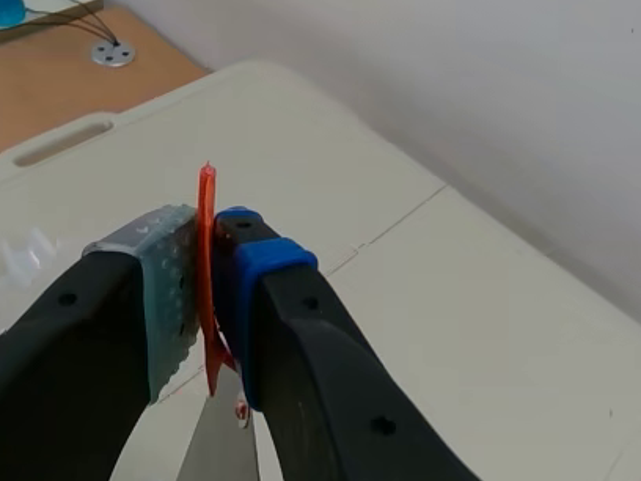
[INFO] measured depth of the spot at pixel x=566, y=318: 56.7 centimeters
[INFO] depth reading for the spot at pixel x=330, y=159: 63.4 centimeters
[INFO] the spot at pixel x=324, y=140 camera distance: 65.0 centimeters
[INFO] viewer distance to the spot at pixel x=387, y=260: 56.6 centimeters
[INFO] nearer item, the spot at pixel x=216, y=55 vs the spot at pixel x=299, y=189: the spot at pixel x=299, y=189
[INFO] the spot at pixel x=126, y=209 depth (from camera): 54.1 centimeters
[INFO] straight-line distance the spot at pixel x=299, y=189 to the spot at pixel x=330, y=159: 5.8 centimeters
